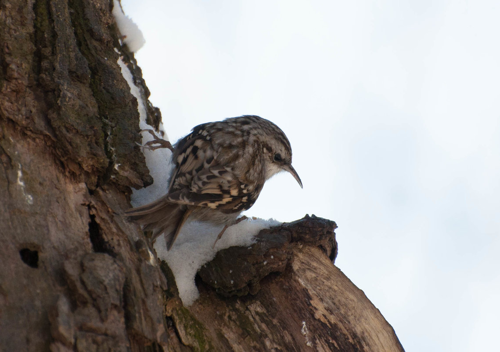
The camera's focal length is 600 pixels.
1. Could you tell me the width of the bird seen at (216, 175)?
2.3 inches.
